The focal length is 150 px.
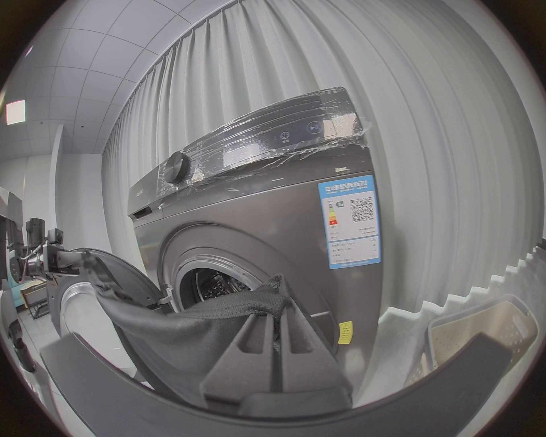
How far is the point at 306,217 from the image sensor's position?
182 millimetres

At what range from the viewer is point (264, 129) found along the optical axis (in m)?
0.18

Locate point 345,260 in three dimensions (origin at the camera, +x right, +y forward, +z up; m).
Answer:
(0.091, 0.174, -0.054)

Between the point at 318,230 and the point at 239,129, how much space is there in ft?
0.60

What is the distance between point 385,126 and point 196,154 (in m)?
0.79

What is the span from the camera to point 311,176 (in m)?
0.17

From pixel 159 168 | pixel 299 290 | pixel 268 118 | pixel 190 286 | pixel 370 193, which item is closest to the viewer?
pixel 370 193

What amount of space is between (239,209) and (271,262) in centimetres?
9.1

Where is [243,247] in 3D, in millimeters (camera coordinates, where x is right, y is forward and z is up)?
(-47, 227, -47)

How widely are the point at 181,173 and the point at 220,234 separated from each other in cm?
12.6

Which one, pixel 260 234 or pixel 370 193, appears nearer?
pixel 370 193

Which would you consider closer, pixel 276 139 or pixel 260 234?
pixel 276 139

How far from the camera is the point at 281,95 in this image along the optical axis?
667 mm

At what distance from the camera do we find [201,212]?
23.4 centimetres

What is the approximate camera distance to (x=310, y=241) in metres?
0.19

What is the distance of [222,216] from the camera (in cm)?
22.2

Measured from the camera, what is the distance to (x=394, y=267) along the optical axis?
0.61 metres

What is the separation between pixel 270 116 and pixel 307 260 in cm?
20.4

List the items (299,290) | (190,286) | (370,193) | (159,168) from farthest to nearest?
1. (190,286)
2. (159,168)
3. (299,290)
4. (370,193)

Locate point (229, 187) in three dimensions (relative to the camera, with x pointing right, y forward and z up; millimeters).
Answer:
(-65, 208, 44)

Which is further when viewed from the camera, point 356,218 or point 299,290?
point 299,290

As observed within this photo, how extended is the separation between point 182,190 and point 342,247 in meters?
0.27

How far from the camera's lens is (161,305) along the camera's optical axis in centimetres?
30.3
